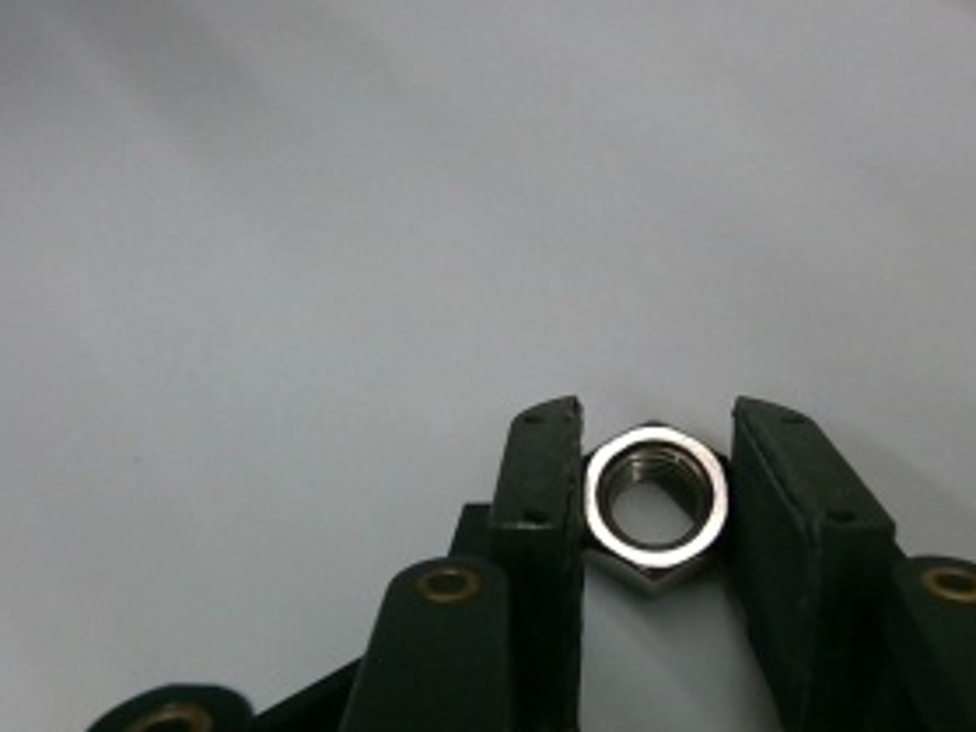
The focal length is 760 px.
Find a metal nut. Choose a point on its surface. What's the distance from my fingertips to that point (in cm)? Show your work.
Where the fingertips would meet: at (653, 460), depth ~ 11.2 cm
Metal nut: at (652, 457), depth ~ 9.3 cm
Ahead = object depth - fingertip depth = 9.3 - 11.2 = -1.9 cm
Right of the fingertips ~ -0.2 cm
Down from the fingertips ~ -0.2 cm
Total distance = sqrt(ahead**2 + right**2 + down**2) = sqrt((-1.9)**2 + (-0.2)**2 + (-0.2)**2) = 1.9 cm
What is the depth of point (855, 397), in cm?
11.7
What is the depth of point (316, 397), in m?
0.127
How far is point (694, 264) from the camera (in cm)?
13.1
